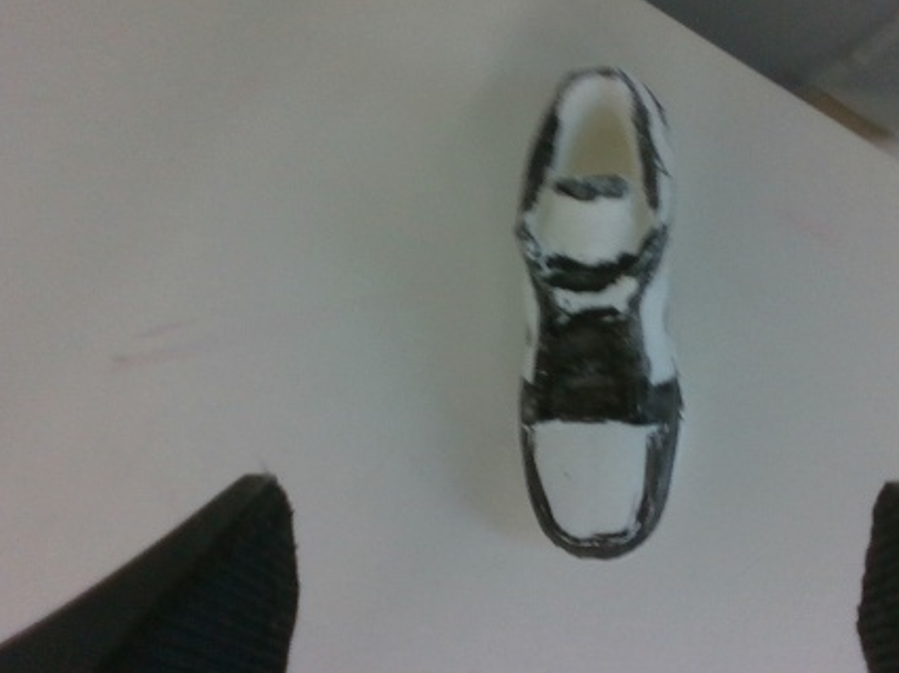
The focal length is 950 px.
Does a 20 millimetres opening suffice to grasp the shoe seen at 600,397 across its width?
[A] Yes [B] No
B
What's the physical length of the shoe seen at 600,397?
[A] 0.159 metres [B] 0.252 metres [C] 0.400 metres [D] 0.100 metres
A
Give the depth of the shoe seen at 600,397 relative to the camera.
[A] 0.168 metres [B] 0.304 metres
B
